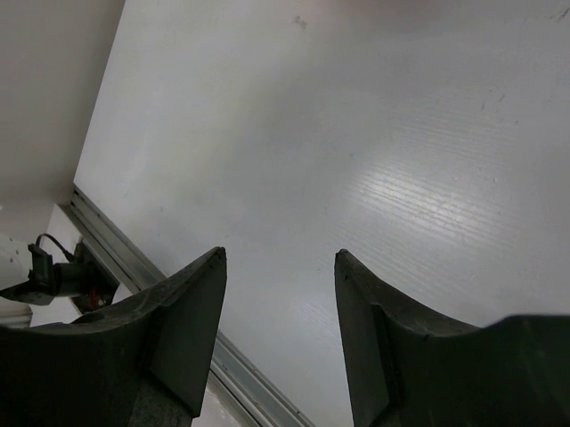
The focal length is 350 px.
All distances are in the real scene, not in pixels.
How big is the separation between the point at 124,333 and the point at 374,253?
276 mm

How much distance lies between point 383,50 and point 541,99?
0.483 ft

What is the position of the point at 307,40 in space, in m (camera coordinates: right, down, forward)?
(0.017, -0.197, 0.401)

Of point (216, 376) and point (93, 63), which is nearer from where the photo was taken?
point (216, 376)

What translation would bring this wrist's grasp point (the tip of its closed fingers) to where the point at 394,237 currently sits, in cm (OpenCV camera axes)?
(9.6, 0.4, 15.9)

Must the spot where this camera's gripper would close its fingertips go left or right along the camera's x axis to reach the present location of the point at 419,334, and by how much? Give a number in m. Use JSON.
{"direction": "right", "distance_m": 0.026}

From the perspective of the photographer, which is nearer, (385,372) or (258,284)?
(385,372)

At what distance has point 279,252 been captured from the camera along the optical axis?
0.389 m

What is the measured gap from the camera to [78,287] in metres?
0.621

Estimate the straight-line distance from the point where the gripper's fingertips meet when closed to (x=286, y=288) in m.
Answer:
0.237

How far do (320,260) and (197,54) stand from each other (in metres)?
0.393

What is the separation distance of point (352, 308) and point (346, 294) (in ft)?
0.039

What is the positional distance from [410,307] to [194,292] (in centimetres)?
6.0

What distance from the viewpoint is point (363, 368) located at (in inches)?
3.41

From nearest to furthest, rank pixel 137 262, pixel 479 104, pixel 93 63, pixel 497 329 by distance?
pixel 497 329 → pixel 479 104 → pixel 137 262 → pixel 93 63

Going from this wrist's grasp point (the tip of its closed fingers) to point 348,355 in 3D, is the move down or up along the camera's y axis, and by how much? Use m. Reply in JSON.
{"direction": "down", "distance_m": 0.028}

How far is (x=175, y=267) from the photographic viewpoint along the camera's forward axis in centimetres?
50.9

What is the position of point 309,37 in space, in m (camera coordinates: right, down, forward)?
(0.019, -0.200, 0.401)

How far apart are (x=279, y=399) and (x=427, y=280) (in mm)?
205

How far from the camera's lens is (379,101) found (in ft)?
1.095

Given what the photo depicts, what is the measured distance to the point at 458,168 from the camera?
28.2 centimetres

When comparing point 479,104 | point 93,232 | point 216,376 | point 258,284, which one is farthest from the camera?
point 93,232

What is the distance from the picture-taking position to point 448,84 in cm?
29.5

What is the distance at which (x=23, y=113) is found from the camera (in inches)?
28.80

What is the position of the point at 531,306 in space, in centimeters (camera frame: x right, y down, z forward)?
(16.6, 6.6, 24.0)

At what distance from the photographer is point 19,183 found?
2.523 feet
